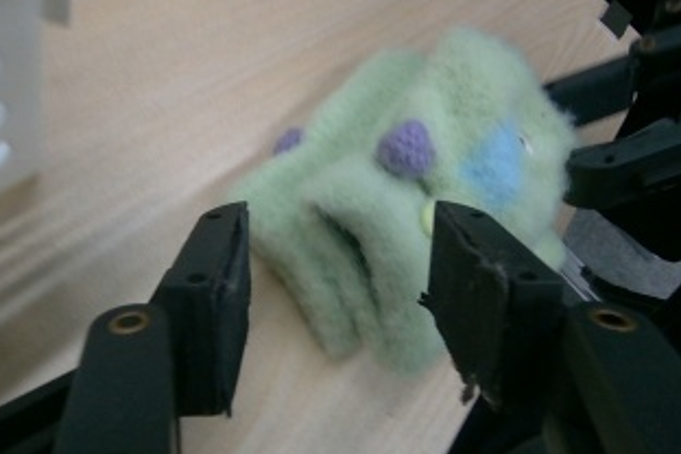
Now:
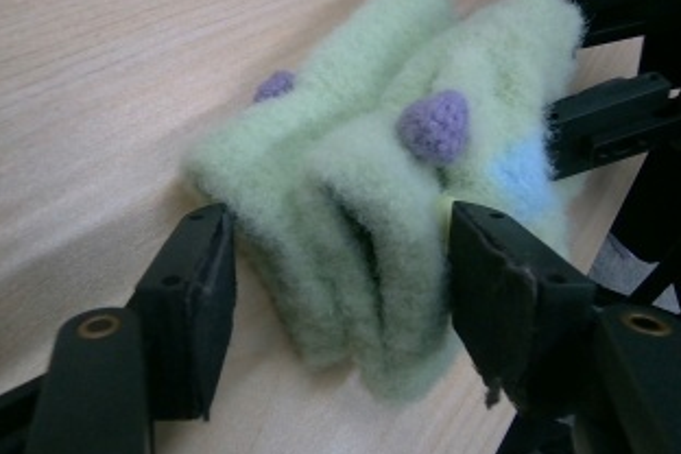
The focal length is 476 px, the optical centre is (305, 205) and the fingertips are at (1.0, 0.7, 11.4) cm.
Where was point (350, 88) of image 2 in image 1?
[343, 137]
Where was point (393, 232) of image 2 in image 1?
[367, 231]
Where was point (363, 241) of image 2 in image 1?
[354, 246]
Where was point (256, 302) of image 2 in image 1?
[284, 308]
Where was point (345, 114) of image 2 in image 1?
[340, 157]
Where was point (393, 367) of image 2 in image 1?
[392, 343]
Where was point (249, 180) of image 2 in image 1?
[268, 212]
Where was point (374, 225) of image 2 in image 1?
[353, 229]
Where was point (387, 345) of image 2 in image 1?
[384, 326]
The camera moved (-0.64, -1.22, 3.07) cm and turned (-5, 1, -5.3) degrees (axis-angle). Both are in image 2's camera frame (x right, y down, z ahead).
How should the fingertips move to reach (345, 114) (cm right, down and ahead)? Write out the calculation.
Same point in image 1: (340, 157)
Lens distortion: small
Corrected for the turn = (340, 157) rotated by (5, -1, 5.3) degrees = (338, 118)
Disparity in x = 338 − 345 = -7 px, too small to triangulate
Depth by eye ≈ 12.1 cm
Right of the camera = (x − centre x) × depth / focal length = (345 − 305) × 12.1 / 476 = 1.0 cm
Down from the camera = (y − centre y) × depth / focal length = (114 − 205) × 12.1 / 476 = -2.3 cm
Offset = (right, down, depth) − fingertips = (1.0, -2.3, 12.1) − (1.0, 0.7, 11.4) = (0.0, -3.0, 0.7) cm
Between the fingers? no
